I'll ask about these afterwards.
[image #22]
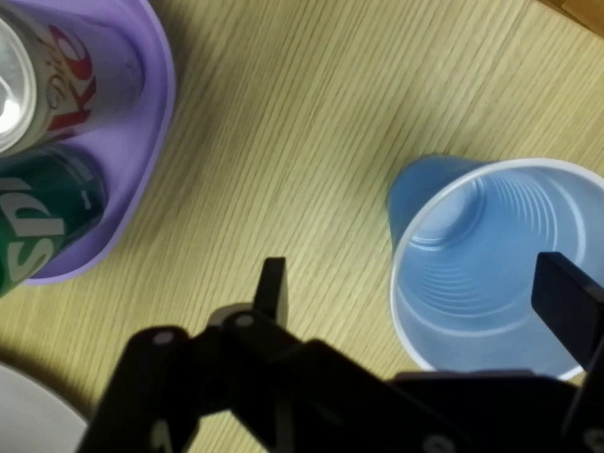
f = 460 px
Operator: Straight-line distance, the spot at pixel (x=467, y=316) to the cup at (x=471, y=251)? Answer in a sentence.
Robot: From the spot at pixel (x=467, y=316) to the cup at (x=471, y=251) it is 5.9 cm.
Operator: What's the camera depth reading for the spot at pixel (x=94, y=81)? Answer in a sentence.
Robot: The z-distance from the camera to the spot at pixel (x=94, y=81) is 19.6 cm.
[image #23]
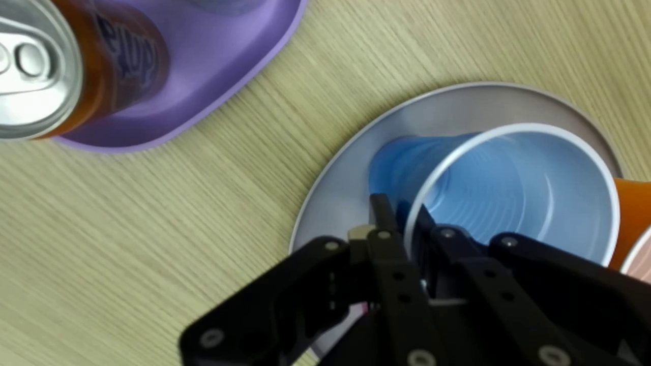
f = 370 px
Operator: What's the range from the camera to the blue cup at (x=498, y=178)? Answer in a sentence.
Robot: Looking through the camera, the blue cup at (x=498, y=178) is about 21.1 cm away.
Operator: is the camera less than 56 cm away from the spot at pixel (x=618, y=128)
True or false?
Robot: true
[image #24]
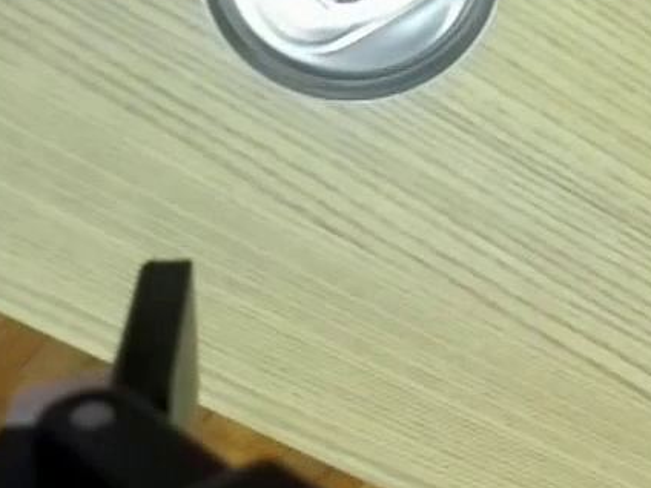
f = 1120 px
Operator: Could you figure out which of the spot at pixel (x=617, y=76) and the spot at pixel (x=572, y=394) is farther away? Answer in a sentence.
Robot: Comparing how far the spot at pixel (x=617, y=76) and the spot at pixel (x=572, y=394) are from the camera, the farther is the spot at pixel (x=572, y=394).
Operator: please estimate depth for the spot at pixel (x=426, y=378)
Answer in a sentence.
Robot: Measured from the camera, the spot at pixel (x=426, y=378) is 39.9 cm away.
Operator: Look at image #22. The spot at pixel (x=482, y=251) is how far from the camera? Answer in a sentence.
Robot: The estimated depth of the spot at pixel (x=482, y=251) from the camera is 25.8 cm.
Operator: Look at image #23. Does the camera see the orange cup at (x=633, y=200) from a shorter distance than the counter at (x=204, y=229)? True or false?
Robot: true
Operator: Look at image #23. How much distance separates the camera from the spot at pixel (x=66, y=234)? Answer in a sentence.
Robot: In camera coordinates, the spot at pixel (x=66, y=234) has a depth of 24.3 cm.
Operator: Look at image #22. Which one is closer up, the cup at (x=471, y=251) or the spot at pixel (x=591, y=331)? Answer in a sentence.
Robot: Measured from the camera, the closer of the cup at (x=471, y=251) and the spot at pixel (x=591, y=331) is the spot at pixel (x=591, y=331).
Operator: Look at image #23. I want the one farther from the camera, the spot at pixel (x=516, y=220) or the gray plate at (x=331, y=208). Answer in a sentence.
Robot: Measured from the camera, the farther of the spot at pixel (x=516, y=220) and the gray plate at (x=331, y=208) is the gray plate at (x=331, y=208).
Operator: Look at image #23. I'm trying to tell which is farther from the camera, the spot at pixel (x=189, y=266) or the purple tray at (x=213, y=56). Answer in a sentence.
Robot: Of the spot at pixel (x=189, y=266) and the purple tray at (x=213, y=56), the one with the larger depth is the spot at pixel (x=189, y=266).
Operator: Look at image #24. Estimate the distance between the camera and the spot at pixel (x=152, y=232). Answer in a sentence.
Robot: From the look of it, the spot at pixel (x=152, y=232) is 36.1 cm from the camera.
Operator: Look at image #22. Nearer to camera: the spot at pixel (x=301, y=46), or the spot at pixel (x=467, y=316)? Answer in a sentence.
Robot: Comparing how far the spot at pixel (x=301, y=46) and the spot at pixel (x=467, y=316) are from the camera, the nearer is the spot at pixel (x=467, y=316).
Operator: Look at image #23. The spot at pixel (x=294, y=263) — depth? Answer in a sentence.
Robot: From the lens, the spot at pixel (x=294, y=263) is about 11.1 cm away.
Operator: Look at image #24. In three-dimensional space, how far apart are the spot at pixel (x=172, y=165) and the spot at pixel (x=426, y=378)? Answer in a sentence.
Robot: The distance separating the spot at pixel (x=172, y=165) and the spot at pixel (x=426, y=378) is roughly 12.2 cm.
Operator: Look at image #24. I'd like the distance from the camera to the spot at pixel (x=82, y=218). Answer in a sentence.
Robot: The image puts the spot at pixel (x=82, y=218) at a depth of 35.8 cm.
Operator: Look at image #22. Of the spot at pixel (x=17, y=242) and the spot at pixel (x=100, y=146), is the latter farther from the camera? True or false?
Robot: true
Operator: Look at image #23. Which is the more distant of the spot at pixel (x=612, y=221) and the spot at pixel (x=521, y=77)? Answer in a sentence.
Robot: Out of the spot at pixel (x=612, y=221) and the spot at pixel (x=521, y=77), the one further from the camera is the spot at pixel (x=521, y=77).
